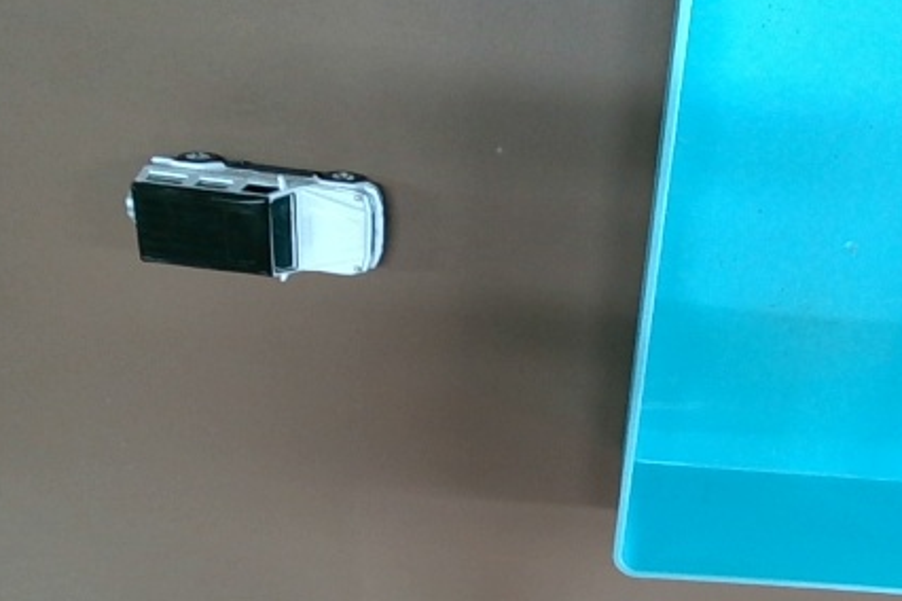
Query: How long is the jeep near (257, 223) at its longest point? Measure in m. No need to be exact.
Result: 0.13 meters
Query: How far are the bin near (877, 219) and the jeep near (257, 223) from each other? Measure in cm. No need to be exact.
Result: 33 centimeters
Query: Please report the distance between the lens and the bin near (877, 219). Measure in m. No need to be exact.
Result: 0.44 meters
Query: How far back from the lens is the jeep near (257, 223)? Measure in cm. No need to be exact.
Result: 41 centimeters
